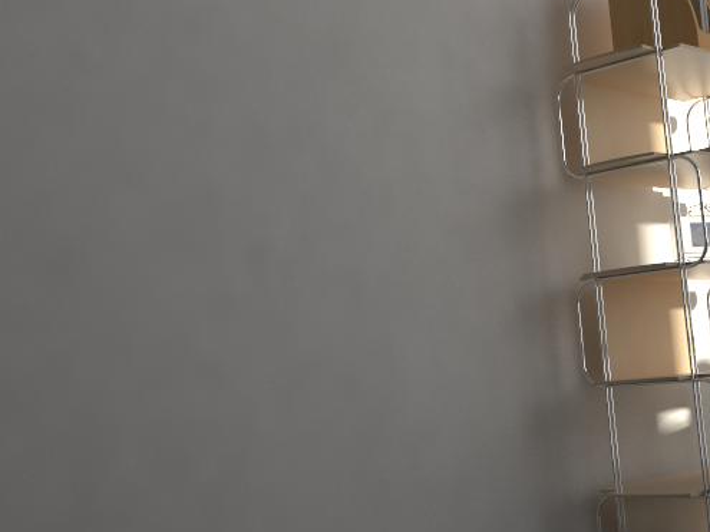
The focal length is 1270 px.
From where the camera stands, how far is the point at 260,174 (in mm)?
2493

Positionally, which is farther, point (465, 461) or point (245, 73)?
point (465, 461)

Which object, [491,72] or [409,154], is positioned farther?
[491,72]

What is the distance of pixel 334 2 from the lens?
8.80 ft

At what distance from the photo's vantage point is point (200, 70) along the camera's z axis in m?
2.42

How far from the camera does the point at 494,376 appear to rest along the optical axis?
2.89 meters

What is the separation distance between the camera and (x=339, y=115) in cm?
265

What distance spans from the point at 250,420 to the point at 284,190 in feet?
1.49

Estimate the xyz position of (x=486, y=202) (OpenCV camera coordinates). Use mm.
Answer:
(307, -146, 2941)

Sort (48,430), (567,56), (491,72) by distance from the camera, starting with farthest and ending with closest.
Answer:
(567,56)
(491,72)
(48,430)

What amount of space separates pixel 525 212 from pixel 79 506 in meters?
1.33

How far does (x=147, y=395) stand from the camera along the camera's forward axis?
227 centimetres

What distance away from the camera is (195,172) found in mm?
2389

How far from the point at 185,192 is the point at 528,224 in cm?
99

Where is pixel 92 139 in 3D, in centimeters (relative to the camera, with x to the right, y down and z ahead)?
(-46, -22, 225)

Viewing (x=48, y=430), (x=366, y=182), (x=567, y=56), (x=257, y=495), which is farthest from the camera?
(x=567, y=56)

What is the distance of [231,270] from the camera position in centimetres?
242

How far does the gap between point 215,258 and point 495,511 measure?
91 cm

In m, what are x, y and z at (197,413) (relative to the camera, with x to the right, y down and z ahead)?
(-0.28, 0.26, 2.33)

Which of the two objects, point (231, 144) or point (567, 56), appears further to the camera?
point (567, 56)

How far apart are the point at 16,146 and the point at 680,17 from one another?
165 centimetres

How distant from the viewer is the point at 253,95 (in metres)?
2.50

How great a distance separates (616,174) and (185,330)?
47.9 inches
